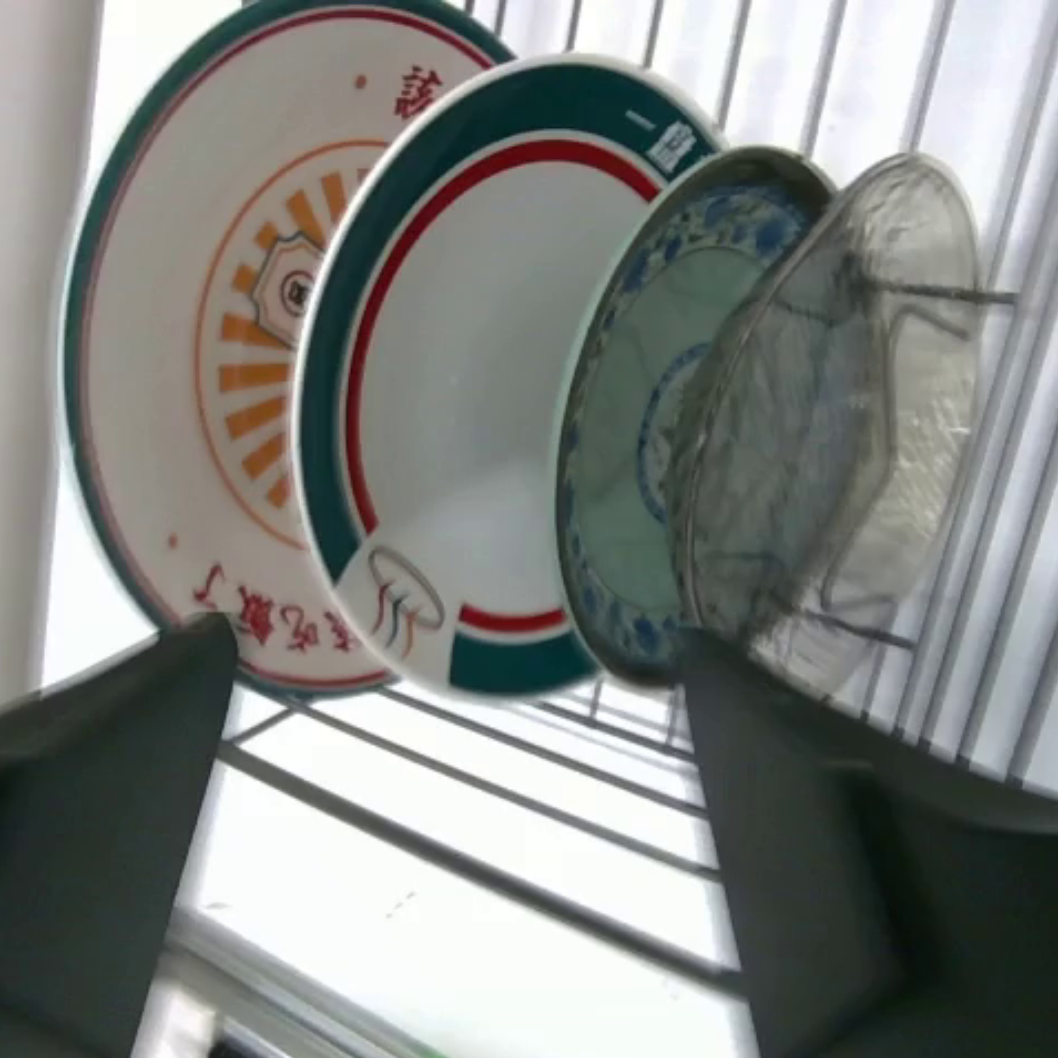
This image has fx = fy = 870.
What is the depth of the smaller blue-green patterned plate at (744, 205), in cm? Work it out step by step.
Physical size ≈ 13.1 cm
Edge pixels: (583, 641), (744, 149)
Size in pixels = √((744 - 583)² + (641 - 149)²) = 518 px
Distance from the camera = focal length · physical size / size in pixels = 870 · 13.1 / 518 = 22.0 cm
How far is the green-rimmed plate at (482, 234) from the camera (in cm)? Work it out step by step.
Physical size ≈ 16.2 cm
Edge pixels: (407, 674), (556, 56)
Size in pixels = √((556 - 407)² + (674 - 56)²) = 636 px
Distance from the camera = focal length · physical size / size in pixels = 870 · 16.2 / 636 = 22.2 cm
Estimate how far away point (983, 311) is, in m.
0.281
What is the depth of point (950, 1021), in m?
0.068
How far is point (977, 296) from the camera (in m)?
0.281
